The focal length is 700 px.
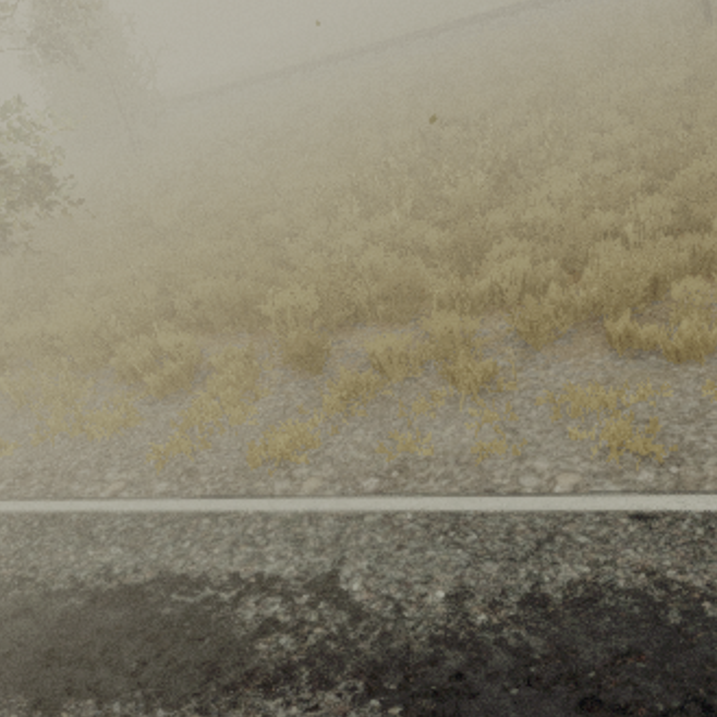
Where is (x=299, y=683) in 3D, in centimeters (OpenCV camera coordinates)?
(-33, 180, 361)

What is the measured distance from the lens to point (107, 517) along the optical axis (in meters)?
5.63

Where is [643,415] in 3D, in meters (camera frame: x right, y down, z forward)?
(2.20, 0.47, 5.50)

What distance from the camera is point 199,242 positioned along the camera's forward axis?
12.7m

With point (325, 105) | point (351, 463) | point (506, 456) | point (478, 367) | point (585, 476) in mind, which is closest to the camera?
point (585, 476)

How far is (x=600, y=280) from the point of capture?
6804 millimetres

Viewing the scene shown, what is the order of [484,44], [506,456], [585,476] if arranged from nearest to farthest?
[585,476] → [506,456] → [484,44]

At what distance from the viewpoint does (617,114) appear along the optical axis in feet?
41.9

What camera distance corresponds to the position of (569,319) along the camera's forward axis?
7.11m

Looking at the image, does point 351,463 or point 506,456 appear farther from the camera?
point 351,463

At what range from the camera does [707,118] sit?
1098cm

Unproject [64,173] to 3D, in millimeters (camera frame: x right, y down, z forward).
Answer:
(-10350, -6284, 25250)

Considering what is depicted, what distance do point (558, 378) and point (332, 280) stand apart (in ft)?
11.2

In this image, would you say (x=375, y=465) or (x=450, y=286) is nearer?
(x=375, y=465)

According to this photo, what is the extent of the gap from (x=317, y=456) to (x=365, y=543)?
1.54m

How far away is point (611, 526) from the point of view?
4.26 meters

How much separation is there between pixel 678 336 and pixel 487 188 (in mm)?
5185

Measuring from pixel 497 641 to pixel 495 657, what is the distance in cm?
10

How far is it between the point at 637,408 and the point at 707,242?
9.24 ft

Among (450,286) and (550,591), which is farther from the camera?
(450,286)

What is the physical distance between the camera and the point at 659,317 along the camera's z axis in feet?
22.4

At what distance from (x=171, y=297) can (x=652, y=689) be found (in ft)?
29.2
